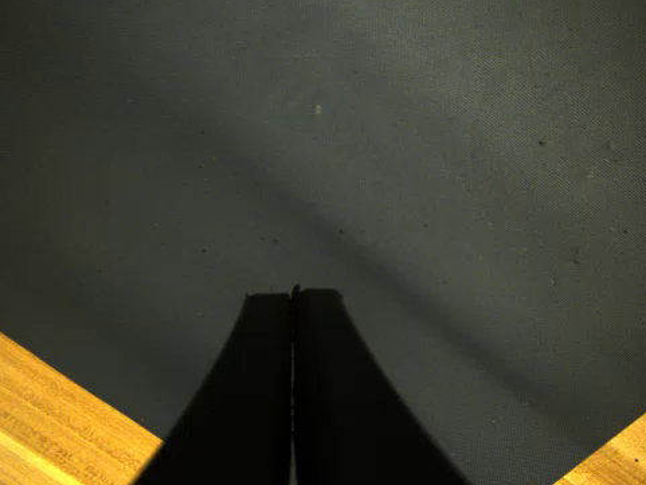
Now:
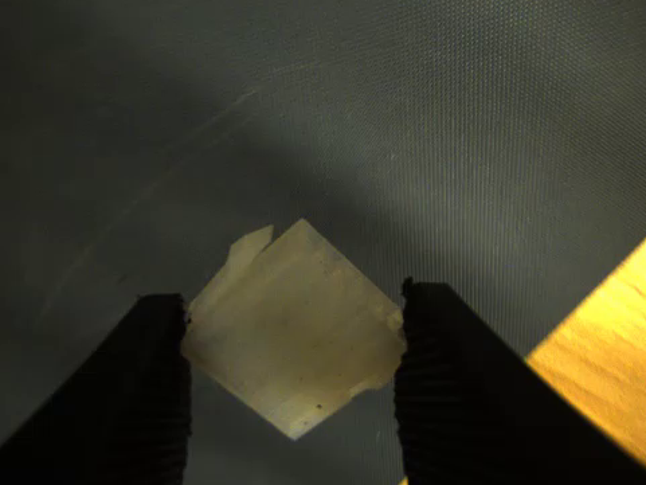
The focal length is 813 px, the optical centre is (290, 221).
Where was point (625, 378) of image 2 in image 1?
out of view
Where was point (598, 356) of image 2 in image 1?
out of view
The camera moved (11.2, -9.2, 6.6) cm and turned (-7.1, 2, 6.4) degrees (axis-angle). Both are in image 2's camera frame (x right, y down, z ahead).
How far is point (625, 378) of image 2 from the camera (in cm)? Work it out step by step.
Same point in image 1: out of view, so can't triangulate
Depth ≈ 18.0 cm
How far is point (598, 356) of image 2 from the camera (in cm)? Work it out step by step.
Same point in image 1: out of view, so can't triangulate
Depth ≈ 17.8 cm
